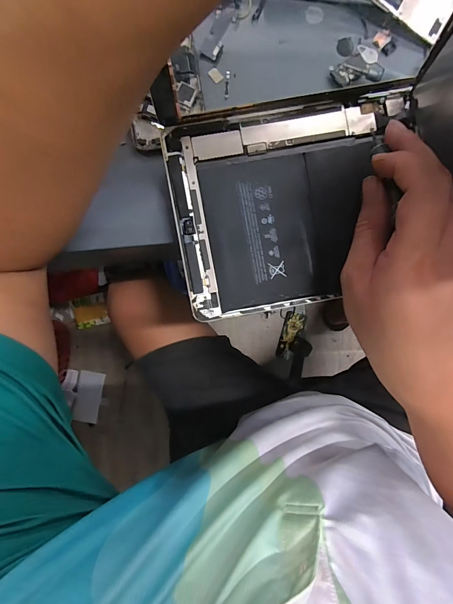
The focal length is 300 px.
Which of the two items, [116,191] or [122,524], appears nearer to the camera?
[122,524]

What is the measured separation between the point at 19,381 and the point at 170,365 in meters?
0.304

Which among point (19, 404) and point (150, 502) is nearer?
point (19, 404)

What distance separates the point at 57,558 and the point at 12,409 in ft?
0.265

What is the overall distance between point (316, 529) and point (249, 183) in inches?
10.65

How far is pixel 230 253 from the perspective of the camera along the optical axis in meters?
0.257

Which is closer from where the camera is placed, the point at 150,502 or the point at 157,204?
the point at 150,502

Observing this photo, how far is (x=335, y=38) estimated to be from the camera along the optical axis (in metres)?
0.278

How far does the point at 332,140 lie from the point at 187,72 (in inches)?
5.69

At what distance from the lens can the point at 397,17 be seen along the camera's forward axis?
26.7 cm

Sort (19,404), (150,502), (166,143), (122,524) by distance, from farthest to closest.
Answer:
(166,143), (150,502), (122,524), (19,404)

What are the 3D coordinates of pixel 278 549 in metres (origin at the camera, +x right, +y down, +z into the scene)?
(0.035, 0.167, 0.201)

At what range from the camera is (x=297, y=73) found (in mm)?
280

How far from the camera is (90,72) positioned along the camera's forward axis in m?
0.116

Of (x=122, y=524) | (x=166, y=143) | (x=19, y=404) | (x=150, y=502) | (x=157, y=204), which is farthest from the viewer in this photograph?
(x=157, y=204)

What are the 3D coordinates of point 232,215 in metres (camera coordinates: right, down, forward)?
(0.005, -0.074, 0.256)

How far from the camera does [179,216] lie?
0.824ft

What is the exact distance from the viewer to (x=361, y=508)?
0.790 feet

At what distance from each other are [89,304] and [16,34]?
90.9cm

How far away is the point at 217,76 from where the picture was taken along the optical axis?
27.4 centimetres

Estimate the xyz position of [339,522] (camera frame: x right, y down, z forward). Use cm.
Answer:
(8.5, 16.5, 22.4)

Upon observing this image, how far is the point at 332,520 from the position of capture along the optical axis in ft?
0.733

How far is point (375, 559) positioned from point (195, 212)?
0.286 m
